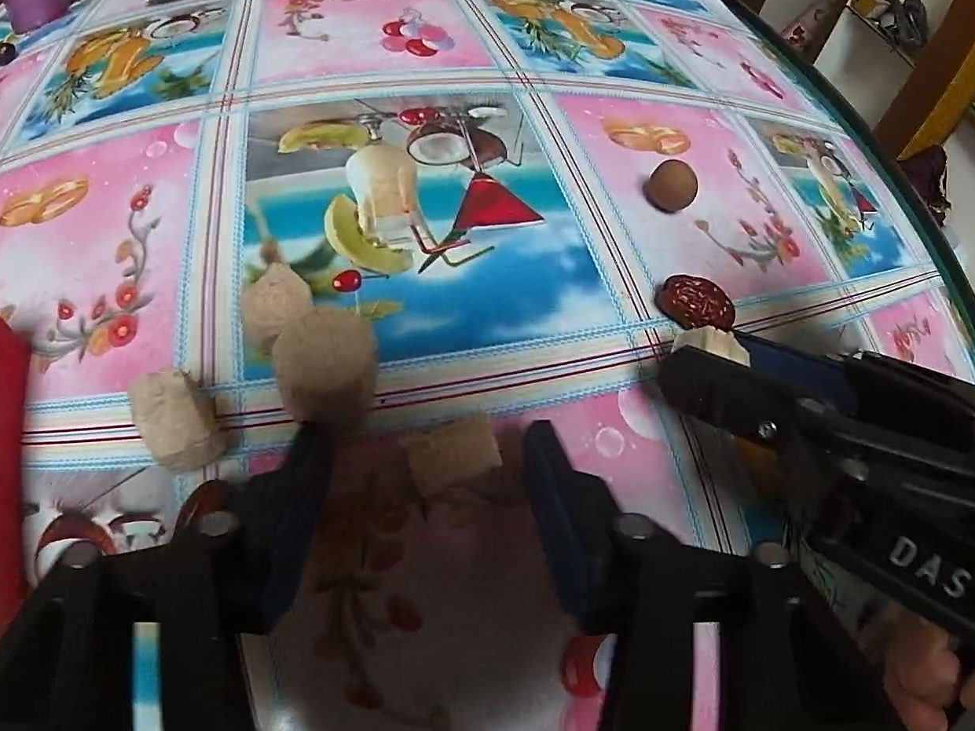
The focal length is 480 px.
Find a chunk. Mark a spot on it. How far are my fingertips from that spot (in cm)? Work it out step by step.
Where the fingertips would meet: pixel (422, 438), depth ≈ 13.1 cm
Chunk: pixel (453, 459), depth ≈ 11.9 cm
Forward = object depth − fingertip depth = 11.9 − 13.1 = -1.2 cm
Right of the fingertips ≈ 0.8 cm
Down from the fingertips ≈ 0.3 cm
Distance = √(forward² + right² + down²) = √((-1.2)² + 0.8² + 0.3²) = 1.5 cm
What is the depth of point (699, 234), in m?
0.18
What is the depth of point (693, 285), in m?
0.15
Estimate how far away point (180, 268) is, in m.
0.15
